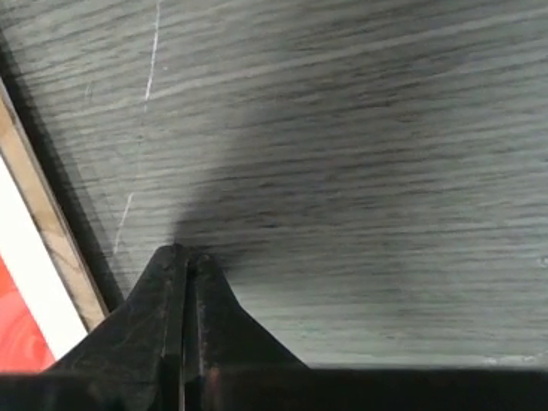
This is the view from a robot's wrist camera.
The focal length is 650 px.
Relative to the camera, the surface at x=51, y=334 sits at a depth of 17.4 cm.
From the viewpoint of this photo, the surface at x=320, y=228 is 13.4 cm away.
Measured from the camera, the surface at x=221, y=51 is 11.8 cm away.
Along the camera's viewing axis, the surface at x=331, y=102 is 11.8 cm out.
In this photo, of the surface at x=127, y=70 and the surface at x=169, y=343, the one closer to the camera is the surface at x=169, y=343.
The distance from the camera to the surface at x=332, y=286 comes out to 14.2 cm.
